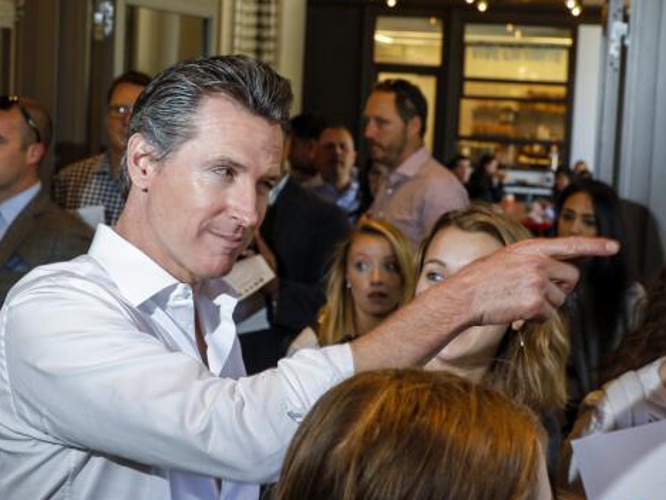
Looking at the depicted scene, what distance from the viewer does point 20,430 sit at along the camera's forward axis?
5.39 feet

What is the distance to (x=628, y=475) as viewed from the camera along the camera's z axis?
2231 mm

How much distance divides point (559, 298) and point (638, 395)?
0.97 m

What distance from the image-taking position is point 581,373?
3666mm

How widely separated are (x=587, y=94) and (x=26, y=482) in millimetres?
8897

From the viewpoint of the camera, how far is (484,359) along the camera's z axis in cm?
239

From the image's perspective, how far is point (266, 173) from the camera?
5.53 ft

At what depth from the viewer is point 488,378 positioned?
236cm

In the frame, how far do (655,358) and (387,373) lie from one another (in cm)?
157

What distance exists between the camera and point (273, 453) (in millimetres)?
1435

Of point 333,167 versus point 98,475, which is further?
point 333,167

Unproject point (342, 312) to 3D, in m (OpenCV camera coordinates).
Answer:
(0.02, 0.14, 3.01)

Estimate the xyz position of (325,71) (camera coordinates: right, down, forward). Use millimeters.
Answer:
(-53, -1374, 10384)

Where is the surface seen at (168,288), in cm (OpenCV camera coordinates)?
(-20, 5, 168)

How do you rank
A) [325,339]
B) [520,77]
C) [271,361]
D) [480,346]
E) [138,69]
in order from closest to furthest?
[480,346] < [325,339] < [271,361] < [138,69] < [520,77]

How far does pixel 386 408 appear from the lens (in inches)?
44.0

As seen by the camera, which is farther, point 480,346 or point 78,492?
point 480,346

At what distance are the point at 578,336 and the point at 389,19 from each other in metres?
6.86

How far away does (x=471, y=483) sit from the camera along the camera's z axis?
109cm

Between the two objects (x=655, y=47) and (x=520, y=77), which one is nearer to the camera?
(x=655, y=47)

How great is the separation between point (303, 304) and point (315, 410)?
284cm

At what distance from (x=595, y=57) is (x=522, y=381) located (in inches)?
324

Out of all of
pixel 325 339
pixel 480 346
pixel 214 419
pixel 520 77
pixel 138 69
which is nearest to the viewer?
pixel 214 419
